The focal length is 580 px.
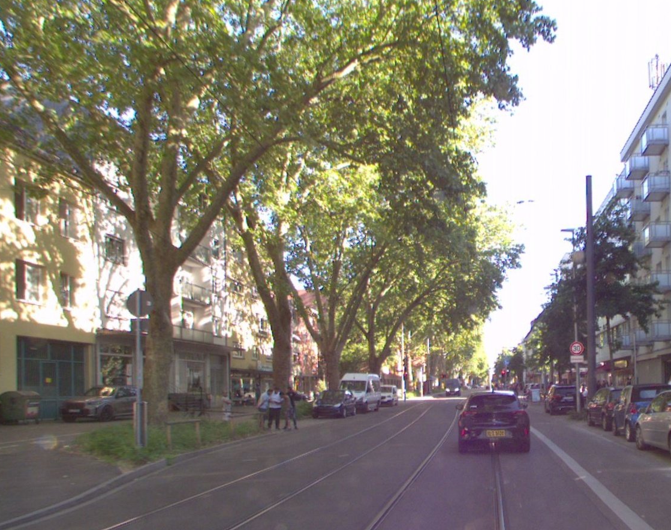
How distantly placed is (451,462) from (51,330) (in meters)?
26.3

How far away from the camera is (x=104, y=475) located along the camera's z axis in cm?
1148

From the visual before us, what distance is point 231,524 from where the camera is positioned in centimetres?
673

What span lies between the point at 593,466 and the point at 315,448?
7.70 metres

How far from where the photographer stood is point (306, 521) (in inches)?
261

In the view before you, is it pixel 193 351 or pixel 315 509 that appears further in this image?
pixel 193 351

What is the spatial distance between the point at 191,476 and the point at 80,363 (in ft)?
83.7

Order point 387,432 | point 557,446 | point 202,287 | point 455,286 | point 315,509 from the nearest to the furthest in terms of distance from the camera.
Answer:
1. point 315,509
2. point 557,446
3. point 387,432
4. point 202,287
5. point 455,286

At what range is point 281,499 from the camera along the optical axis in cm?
831

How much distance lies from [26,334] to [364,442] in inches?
812

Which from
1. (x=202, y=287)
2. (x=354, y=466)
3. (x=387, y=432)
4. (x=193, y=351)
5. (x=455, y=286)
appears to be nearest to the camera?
(x=354, y=466)

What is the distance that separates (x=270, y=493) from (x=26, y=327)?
25582mm

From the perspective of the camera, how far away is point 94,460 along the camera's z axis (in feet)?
45.7

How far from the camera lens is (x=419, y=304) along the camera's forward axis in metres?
55.9

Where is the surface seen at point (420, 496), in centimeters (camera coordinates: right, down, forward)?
(117, 317, 772)

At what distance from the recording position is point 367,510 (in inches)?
277

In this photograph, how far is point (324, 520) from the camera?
21.7 ft

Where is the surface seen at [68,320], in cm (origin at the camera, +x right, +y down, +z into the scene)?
(-1281, 311, 3367)

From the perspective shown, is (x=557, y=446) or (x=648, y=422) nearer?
(x=648, y=422)

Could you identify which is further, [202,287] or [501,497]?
[202,287]

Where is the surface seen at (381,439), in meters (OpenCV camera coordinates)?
(1.38, 5.13, 17.14)

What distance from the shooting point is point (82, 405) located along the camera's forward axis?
29624 millimetres

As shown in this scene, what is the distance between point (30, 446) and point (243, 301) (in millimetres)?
36239
